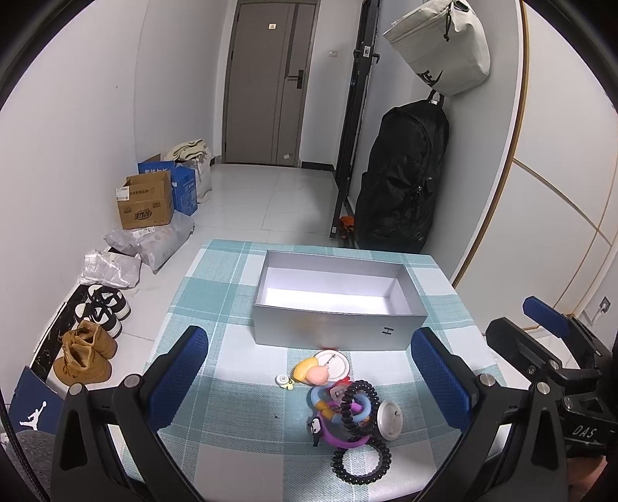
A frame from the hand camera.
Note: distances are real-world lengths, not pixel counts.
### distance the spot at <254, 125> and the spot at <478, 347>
2550 millimetres.

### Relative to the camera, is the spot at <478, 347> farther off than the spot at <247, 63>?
Nope.

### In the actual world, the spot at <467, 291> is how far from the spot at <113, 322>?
1083 millimetres.

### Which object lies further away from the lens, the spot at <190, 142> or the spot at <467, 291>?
The spot at <190, 142>.

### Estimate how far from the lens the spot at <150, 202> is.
885 millimetres.

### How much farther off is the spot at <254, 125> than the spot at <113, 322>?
1539 millimetres.

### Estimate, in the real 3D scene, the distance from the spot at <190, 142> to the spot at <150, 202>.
575 millimetres.

